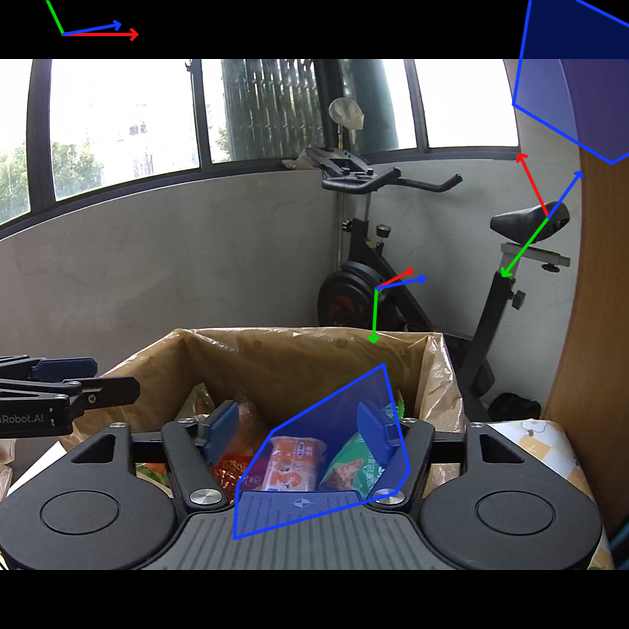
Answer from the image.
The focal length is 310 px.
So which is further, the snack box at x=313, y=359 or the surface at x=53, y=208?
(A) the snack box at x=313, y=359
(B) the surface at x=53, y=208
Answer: B
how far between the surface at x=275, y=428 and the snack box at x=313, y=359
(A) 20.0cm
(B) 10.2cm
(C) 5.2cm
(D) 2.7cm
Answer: B
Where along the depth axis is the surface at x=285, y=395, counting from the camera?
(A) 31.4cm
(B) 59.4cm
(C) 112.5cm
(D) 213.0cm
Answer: A
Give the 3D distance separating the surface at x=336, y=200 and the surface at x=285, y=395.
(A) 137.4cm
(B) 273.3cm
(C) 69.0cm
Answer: A
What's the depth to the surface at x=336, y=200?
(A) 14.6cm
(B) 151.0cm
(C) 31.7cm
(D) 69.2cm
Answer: B
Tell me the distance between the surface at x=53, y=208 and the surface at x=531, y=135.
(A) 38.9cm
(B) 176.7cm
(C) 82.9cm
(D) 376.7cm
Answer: B
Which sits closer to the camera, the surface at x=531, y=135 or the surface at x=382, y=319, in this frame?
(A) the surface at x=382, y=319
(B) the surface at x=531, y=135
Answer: B
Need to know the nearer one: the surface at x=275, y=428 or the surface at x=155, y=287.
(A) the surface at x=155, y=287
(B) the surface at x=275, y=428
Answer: B
